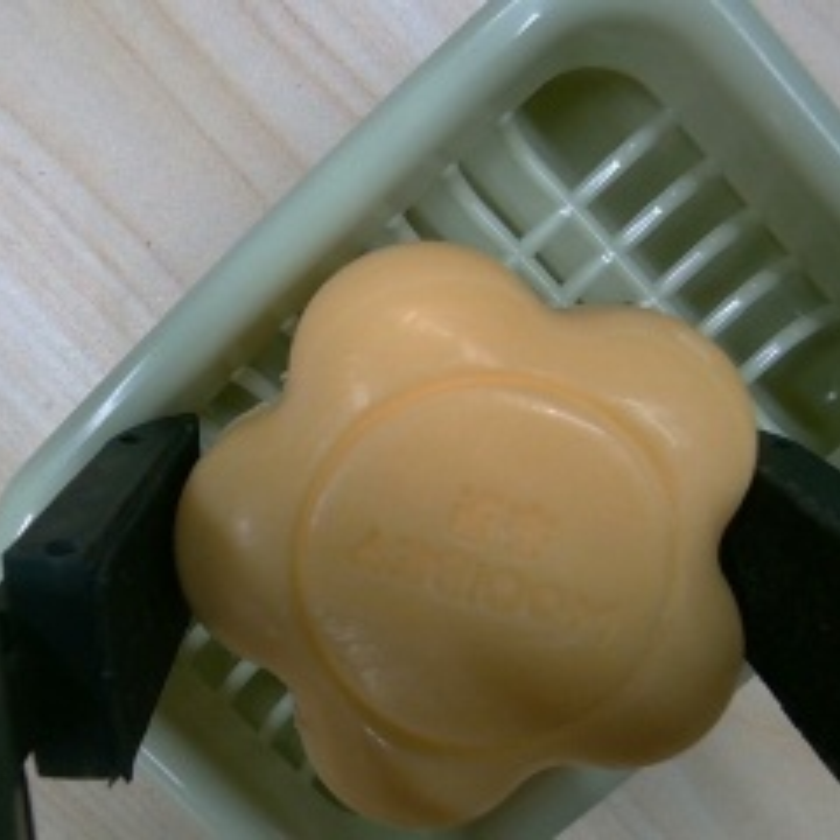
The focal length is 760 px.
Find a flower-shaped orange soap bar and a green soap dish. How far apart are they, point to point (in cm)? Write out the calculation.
Flower-shaped orange soap bar: at (453, 519), depth: about 7.1 cm
Green soap dish: at (610, 141), depth: about 10.8 cm
Gap across the image: about 5.6 cm
Depth gap = 10.8 - 7.1 = 3.7 cm
Straight-line distance = sqrt(gap across the image^2 + depth gap^2) = sqrt(5.6^2 + 3.7^2) = 6.7 cm
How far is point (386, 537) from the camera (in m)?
0.07
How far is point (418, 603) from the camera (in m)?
0.07
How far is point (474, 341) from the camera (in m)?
0.07
